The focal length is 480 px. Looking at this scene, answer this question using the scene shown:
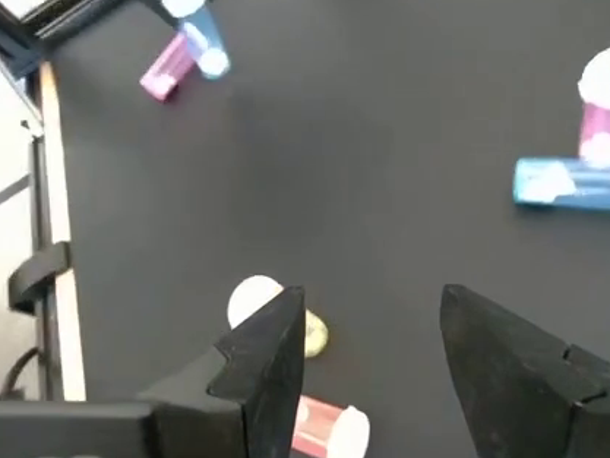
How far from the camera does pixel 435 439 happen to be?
20.8cm

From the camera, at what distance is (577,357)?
0.067m

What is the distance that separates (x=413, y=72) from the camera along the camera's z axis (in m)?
0.302

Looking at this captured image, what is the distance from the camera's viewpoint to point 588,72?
7.46 inches

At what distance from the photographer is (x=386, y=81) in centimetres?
30.8

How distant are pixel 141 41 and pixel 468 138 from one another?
0.331 m

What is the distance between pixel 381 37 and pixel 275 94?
85 millimetres

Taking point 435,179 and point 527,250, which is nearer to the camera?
point 527,250

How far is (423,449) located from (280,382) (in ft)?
0.532

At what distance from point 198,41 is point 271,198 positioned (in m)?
0.120

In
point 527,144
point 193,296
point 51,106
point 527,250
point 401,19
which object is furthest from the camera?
point 51,106

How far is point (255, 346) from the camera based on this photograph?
0.074 metres

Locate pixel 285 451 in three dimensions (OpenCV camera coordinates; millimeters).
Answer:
(-3, 39, 83)

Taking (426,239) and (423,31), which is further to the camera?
(423,31)

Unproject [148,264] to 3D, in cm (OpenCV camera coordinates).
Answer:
(-10.5, 2.3, 32.3)

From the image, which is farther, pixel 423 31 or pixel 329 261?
pixel 423 31

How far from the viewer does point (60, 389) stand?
0.309 metres

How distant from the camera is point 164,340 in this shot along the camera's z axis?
0.291 m

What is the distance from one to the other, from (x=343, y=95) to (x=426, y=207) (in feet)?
0.349

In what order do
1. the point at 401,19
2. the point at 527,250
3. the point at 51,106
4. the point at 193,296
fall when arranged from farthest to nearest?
1. the point at 51,106
2. the point at 401,19
3. the point at 193,296
4. the point at 527,250

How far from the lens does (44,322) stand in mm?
341

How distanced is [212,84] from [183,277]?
163 millimetres

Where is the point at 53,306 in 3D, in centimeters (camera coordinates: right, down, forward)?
(-17.9, 5.5, 34.4)
